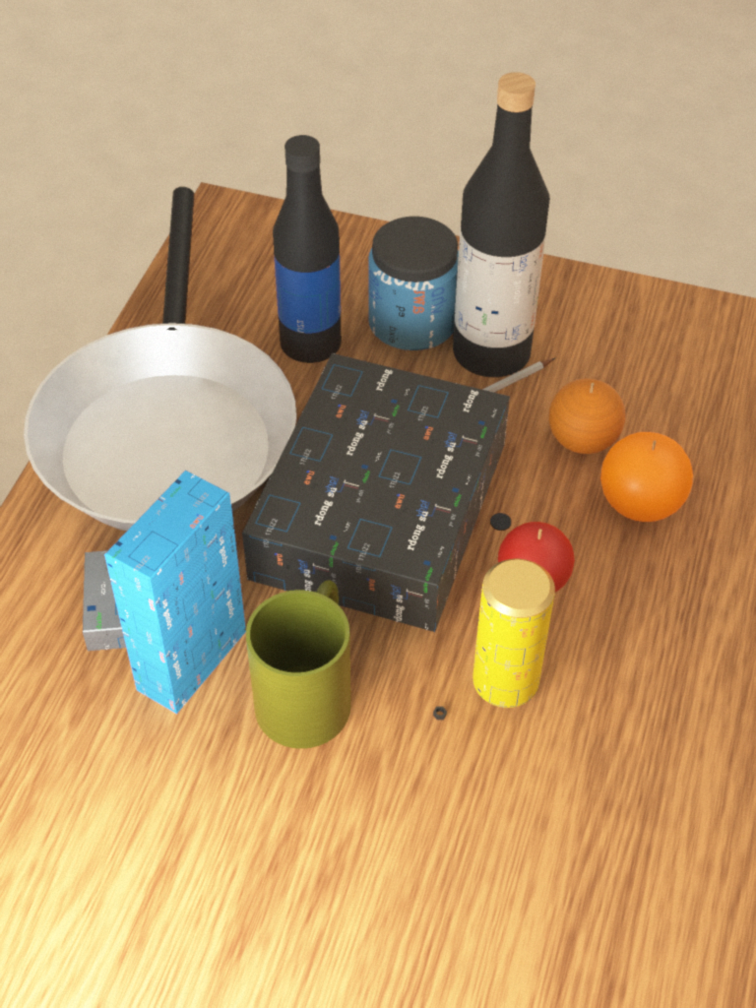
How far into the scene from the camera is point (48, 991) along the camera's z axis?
0.996m

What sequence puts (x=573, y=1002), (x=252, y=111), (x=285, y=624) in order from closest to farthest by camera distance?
(x=573, y=1002) → (x=285, y=624) → (x=252, y=111)

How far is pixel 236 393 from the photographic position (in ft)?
4.430

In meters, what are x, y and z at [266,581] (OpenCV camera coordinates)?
(-0.094, 0.065, 1.210)

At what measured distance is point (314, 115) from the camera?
8.689ft

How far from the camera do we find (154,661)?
3.572ft

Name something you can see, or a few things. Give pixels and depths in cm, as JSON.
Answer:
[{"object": "can", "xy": [512, 632], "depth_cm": 105.4}, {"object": "pan", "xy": [158, 408], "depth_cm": 133.8}]

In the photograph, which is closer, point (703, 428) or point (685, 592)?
point (685, 592)

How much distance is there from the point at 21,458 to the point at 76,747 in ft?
3.530

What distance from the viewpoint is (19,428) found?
2.157 meters

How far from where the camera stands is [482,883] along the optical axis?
3.439 ft

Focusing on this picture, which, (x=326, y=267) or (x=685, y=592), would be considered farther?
(x=326, y=267)

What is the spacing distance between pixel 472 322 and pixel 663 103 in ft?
5.036

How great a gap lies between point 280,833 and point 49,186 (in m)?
1.725

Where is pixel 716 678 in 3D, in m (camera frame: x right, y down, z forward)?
(0.273, 0.141, 1.160)

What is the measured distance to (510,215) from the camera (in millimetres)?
1222

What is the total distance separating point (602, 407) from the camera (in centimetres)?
126.6

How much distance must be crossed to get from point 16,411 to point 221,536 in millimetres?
1205
